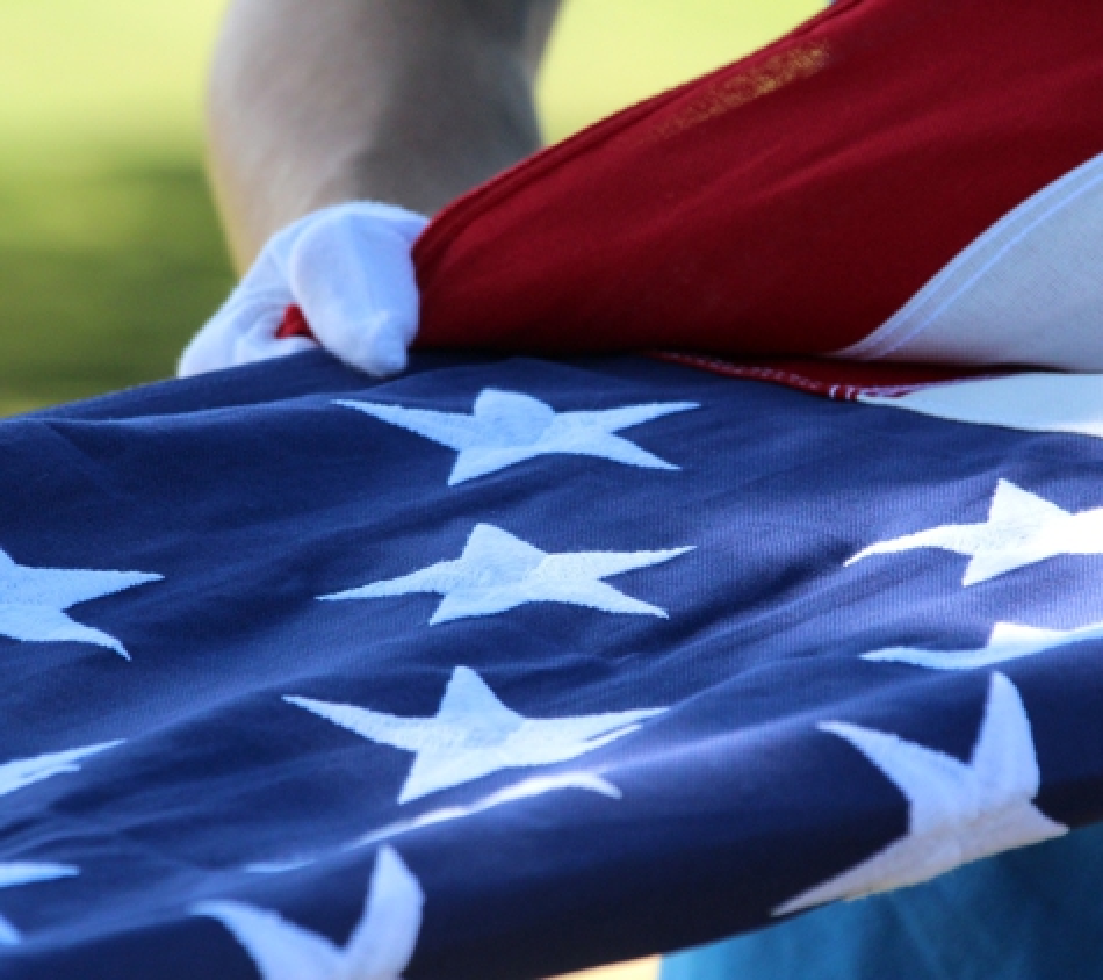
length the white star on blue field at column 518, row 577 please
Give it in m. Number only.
0.086
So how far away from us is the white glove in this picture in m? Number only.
0.721
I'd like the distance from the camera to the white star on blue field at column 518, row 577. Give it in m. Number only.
0.574
